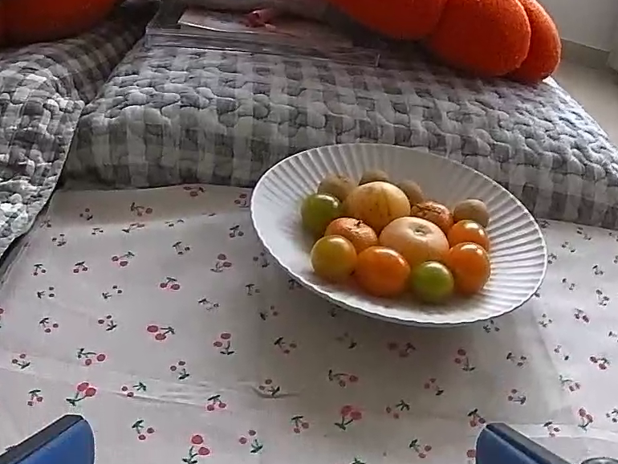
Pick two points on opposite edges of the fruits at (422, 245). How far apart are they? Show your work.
True size ~ 4.3 cm
Opposite edges: (390, 222), (441, 259)
Size in pixels = sqrt((441 - 390)**2 + (259 - 222)**2) = 63 px
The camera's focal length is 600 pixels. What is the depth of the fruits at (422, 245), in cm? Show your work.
Depth = focal length * true size / size in pixels = 600 * 4.3 / 63 = 41.0 cm
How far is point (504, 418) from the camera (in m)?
0.34
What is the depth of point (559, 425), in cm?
33.1
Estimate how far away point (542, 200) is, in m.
0.50
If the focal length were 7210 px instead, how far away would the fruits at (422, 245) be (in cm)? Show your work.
Depth = focal length * true size / size in pixels = 7210 * 4.3 / 63 = 492.1 cm
